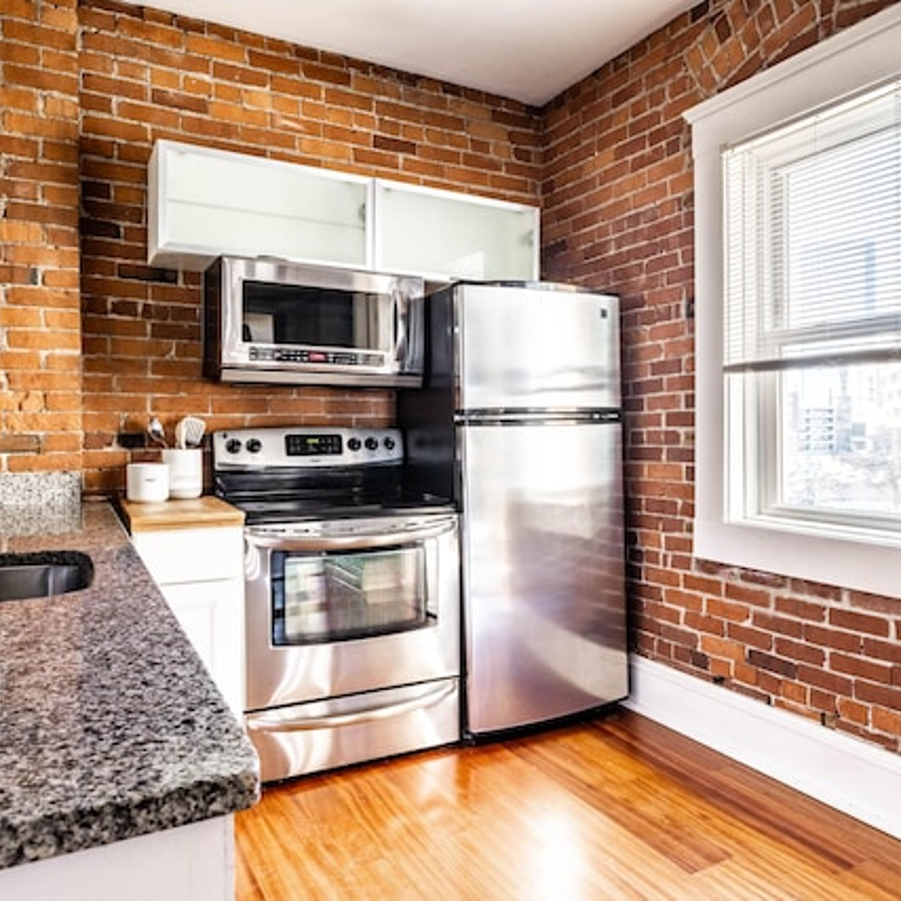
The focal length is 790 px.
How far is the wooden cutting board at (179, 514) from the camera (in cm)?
239.3
